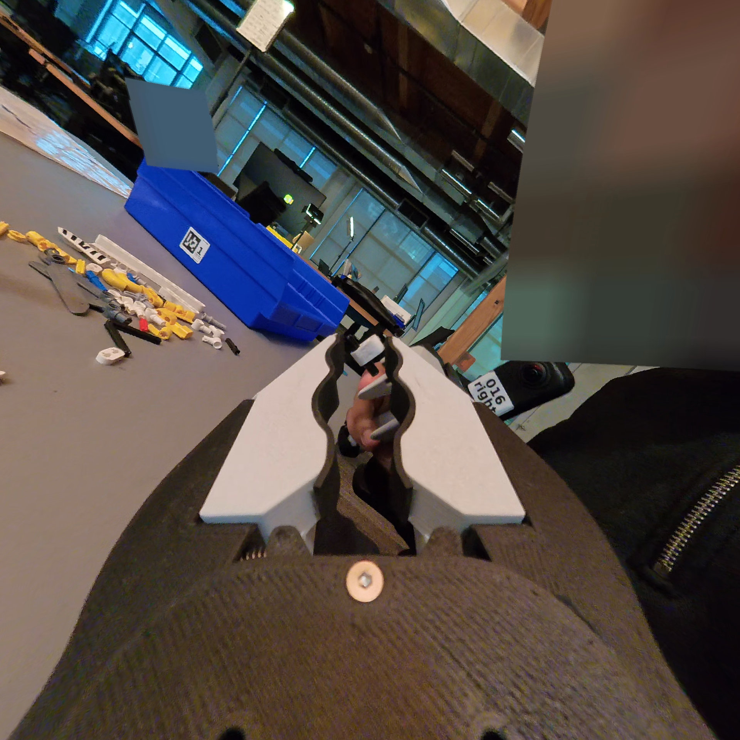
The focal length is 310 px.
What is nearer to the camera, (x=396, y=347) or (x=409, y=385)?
(x=409, y=385)

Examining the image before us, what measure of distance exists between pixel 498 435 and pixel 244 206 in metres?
2.493

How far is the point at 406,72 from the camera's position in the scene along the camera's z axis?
356.7 cm

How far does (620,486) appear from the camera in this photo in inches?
7.63

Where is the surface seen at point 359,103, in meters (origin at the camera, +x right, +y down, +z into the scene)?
(-0.145, -3.643, 4.244)

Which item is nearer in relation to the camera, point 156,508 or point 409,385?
point 156,508

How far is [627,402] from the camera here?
9.78 inches

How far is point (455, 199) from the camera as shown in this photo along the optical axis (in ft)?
14.823

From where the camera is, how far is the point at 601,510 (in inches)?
7.45

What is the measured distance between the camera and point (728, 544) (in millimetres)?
135

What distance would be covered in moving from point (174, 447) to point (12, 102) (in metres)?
0.715

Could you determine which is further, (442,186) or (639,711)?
(442,186)

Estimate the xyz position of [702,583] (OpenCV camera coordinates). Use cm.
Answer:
(14.2, 9.1, 13.3)

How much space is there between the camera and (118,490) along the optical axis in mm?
120

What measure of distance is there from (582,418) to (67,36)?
5.822m

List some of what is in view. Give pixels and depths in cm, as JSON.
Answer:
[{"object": "grey table", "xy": [120, 441], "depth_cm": 13.8}, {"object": "blue bin", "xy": [224, 248], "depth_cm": 38.2}]

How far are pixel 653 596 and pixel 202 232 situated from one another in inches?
19.85

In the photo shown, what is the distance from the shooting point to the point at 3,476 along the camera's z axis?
0.323ft
